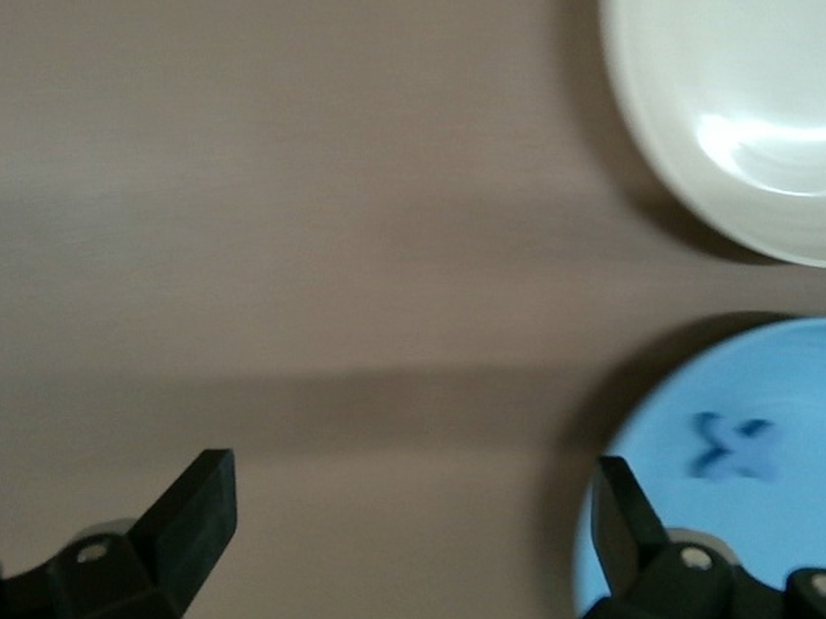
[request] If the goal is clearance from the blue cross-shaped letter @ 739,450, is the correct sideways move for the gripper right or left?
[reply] left
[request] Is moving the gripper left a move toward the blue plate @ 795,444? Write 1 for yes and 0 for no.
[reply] 0
